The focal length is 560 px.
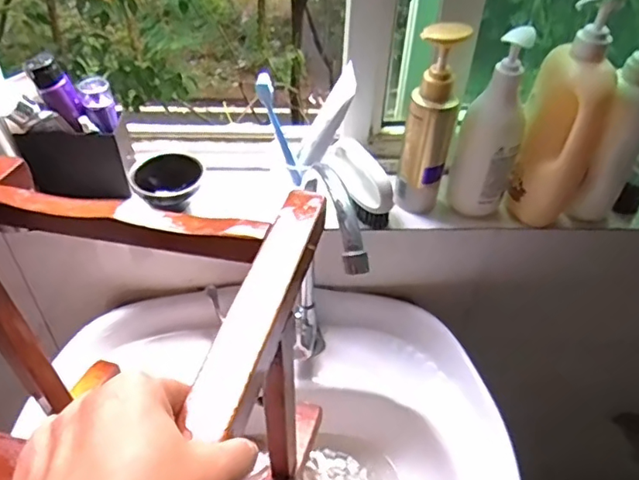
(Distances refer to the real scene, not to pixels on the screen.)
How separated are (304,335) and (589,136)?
15.54 inches

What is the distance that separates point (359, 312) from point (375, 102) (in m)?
0.275

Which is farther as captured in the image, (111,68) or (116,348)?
(111,68)

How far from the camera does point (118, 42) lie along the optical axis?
2399 millimetres

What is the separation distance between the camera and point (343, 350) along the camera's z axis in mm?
728

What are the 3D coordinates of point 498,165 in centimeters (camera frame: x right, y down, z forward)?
(20.4, -8.5, 63.3)

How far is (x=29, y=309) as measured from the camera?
0.754 metres

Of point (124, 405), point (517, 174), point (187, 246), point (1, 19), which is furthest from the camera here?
point (1, 19)

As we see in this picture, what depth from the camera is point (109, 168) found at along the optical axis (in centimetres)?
72.3

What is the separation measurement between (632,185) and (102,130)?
0.644 meters

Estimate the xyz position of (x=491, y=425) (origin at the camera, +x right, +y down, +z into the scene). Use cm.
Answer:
(19.9, 21.4, 64.3)

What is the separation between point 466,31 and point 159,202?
15.26 inches

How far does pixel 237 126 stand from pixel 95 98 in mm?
218

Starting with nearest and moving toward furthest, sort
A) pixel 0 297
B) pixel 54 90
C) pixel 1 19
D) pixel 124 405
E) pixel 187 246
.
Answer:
1. pixel 124 405
2. pixel 187 246
3. pixel 0 297
4. pixel 54 90
5. pixel 1 19

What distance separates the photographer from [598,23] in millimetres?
553

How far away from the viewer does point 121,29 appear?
7.597 feet

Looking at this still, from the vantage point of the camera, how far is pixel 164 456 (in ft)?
0.761

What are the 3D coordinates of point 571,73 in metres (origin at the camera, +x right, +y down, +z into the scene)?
(0.260, -0.172, 0.573)

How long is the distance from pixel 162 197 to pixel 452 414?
431mm

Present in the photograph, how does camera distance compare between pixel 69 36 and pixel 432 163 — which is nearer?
pixel 432 163

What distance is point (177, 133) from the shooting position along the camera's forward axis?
797 mm

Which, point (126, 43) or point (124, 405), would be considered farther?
point (126, 43)

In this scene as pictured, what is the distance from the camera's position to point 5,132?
23.39 inches
